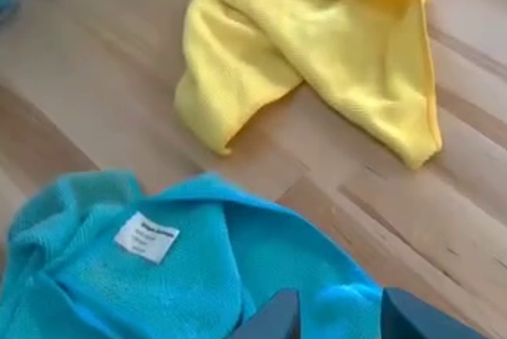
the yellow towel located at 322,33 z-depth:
31 cm
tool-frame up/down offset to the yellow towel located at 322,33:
6 cm up
